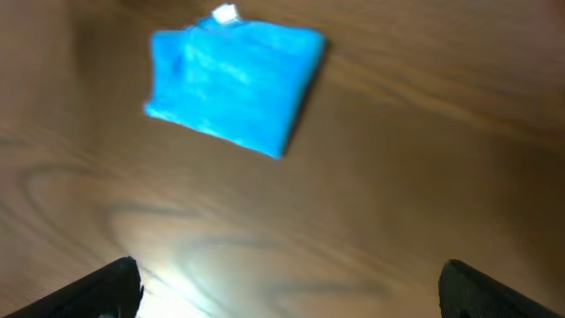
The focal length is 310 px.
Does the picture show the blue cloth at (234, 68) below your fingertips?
No

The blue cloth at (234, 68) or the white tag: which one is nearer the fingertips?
The blue cloth

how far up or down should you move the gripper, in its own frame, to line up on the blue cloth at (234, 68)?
Up: 3.6 cm

